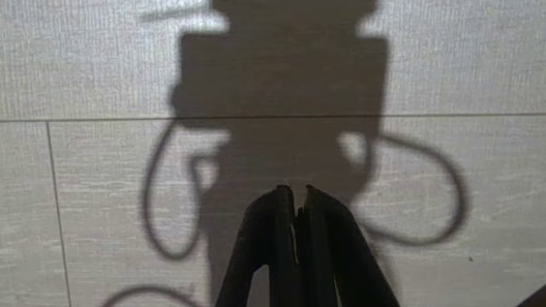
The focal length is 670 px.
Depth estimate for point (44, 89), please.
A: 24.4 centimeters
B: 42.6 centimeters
B

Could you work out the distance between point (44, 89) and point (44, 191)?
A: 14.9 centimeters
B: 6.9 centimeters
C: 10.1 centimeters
B

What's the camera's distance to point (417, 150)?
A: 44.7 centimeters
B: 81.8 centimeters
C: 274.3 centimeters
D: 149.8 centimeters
A

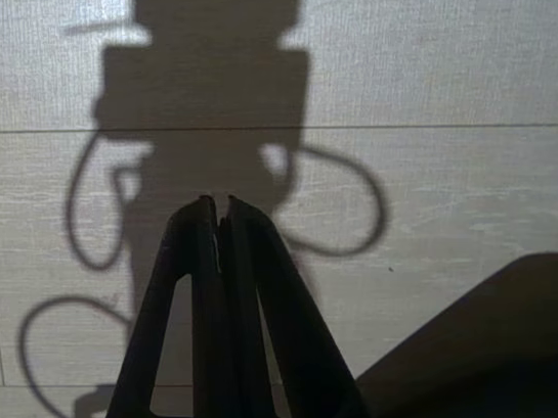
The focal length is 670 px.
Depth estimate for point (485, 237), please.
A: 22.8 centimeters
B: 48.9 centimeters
B

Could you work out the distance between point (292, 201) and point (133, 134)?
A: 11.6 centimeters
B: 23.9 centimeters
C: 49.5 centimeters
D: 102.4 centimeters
A

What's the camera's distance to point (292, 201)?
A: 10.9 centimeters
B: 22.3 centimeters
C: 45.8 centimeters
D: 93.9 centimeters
C

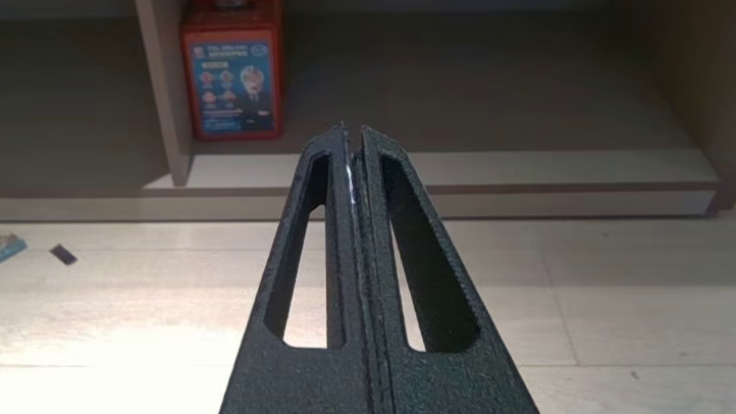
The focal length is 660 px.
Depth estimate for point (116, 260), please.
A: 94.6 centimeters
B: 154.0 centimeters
A

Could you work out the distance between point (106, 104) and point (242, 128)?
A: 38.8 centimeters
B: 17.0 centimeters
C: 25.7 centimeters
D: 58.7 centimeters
C

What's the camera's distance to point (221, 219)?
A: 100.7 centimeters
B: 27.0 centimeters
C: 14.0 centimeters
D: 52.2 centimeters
A

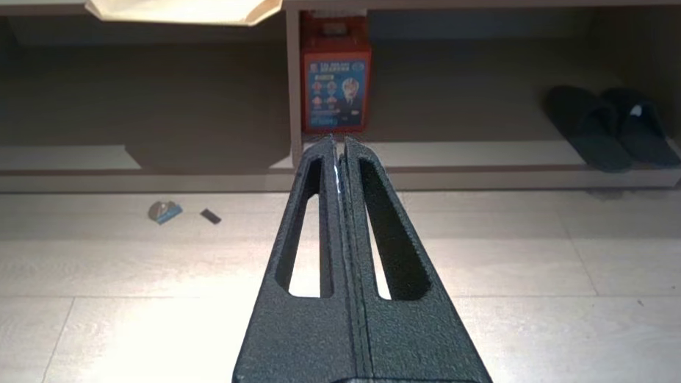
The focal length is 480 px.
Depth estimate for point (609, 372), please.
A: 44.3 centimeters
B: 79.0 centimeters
B

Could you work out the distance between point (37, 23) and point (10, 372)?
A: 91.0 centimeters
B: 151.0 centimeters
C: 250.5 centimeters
A

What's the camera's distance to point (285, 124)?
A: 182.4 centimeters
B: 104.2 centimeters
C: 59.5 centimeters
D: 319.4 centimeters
B

